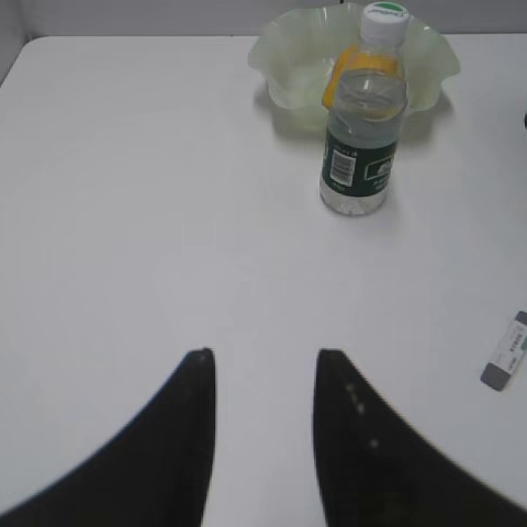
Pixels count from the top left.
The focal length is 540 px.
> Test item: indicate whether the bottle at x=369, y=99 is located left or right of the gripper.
right
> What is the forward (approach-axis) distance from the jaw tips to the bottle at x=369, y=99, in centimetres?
30.6
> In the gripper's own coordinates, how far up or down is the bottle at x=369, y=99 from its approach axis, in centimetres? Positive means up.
3.3
